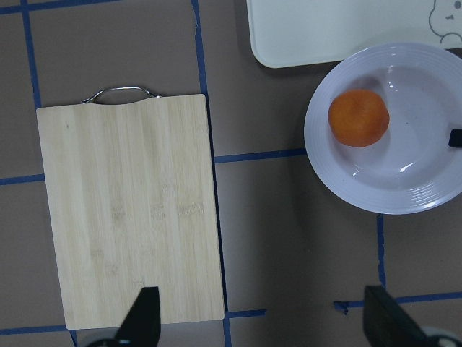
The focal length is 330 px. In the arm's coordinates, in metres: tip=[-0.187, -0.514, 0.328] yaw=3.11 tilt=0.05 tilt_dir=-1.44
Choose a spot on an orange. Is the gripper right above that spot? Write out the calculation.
Orange: pixel (358, 112)
Spot straight below the gripper: (245, 199)
Gap right in the image ≈ 0.142 m
Gap up in the image ≈ 0.116 m
Image right, in the arm's axes = (cos(yaw), sin(yaw)) = (cos(3.11), sin(3.11)) = (-1.000, 0.032)
Image up, in the arm's axes = (-sin(yaw), cos(yaw)) = (-0.032, -1.000)
Move = gap right × image right + gap up × image up = 0.142 × (-1.000, 0.032) + 0.116 × (-0.032, -1.000) = (-0.146, -0.111) m
Target = tip + move = (-0.187, -0.514) + (-0.146, -0.111) = (-0.333, -0.625) m
Distance to move = √((-0.146)² + (-0.111)²) = 0.183 m
Lined up (within 0.02 m)? 0.183 ≥ 0.02, so no
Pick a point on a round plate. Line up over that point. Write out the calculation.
Round plate: pixel (409, 173)
Spot straight below the gripper: (245, 199)
Gap right in the image ≈ 0.234 m
Gap up in the image ≈ 0.035 m
Image right, in the arm's axes = (cos(yaw), sin(yaw)) = (cos(3.11), sin(3.11)) = (-1.000, 0.032)
Image up, in the arm's axes = (-sin(yaw), cos(yaw)) = (-0.032, -1.000)
Move = gap right × image right + gap up × image up = 0.234 × (-1.000, 0.032) + 0.035 × (-0.032, -1.000) = (-0.235, -0.028) m
Target = tip + move = (-0.187, -0.514) + (-0.235, -0.028) = (-0.422, -0.542) m
Distance to move = √((-0.235)² + (-0.028)²) = 0.237 m
Lined up to begin with (within 0.02 m)? 0.237 ≥ 0.02, so no
